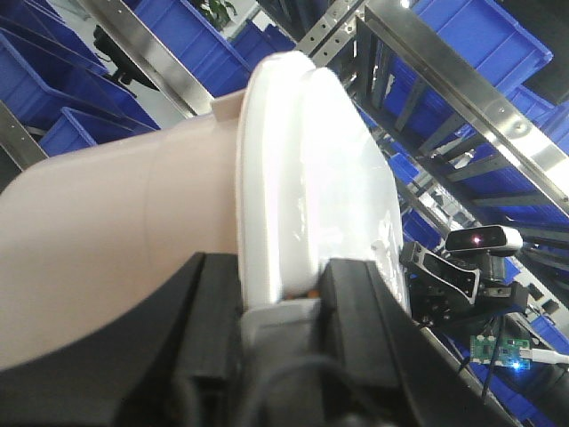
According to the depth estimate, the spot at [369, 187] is 6.7 inches from the camera.
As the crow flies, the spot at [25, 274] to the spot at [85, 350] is 3.6 inches.
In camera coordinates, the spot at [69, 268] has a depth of 5.5 inches.
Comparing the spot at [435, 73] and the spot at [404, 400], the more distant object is the spot at [435, 73].
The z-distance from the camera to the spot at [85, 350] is 2.7 inches.
